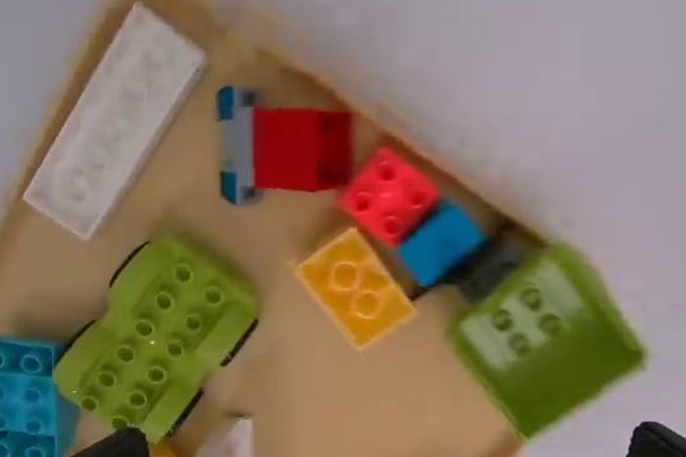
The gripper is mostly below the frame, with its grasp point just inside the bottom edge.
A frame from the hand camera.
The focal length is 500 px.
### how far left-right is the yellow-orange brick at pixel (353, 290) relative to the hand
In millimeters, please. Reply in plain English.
The sideways correction needed to align the end effector with the yellow-orange brick at pixel (353, 290) is 16 mm to the left.

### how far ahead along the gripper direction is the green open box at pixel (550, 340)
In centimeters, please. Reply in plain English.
To be level with the green open box at pixel (550, 340), the gripper must still advance 11.2 cm.

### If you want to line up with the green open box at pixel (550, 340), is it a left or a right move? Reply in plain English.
To reach the green open box at pixel (550, 340), the hand has to go right.

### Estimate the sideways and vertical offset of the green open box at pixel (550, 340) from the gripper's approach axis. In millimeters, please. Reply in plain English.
The alignment correction needed for the green open box at pixel (550, 340) in gripper coordinates is 71 mm to the right and 49 mm down.

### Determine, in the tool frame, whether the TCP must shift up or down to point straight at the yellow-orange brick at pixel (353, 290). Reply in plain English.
In gripper coordinates, the vertical direction toward the yellow-orange brick at pixel (353, 290) is down.

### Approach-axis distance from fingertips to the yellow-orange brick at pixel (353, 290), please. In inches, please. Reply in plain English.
To be level with the yellow-orange brick at pixel (353, 290), the gripper must still advance 5.1 in.

